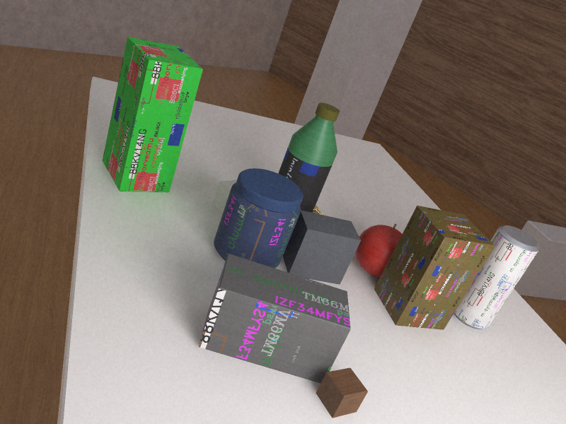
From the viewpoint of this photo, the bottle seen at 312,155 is 72.1 cm away.
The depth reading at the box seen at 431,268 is 62.1 cm.
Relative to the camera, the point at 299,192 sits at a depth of 64.7 cm.
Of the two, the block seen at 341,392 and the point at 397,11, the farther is the point at 397,11.
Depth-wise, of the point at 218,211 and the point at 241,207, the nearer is the point at 241,207.
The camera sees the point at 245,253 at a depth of 63.5 cm.
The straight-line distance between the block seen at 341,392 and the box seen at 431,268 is 20.3 cm.
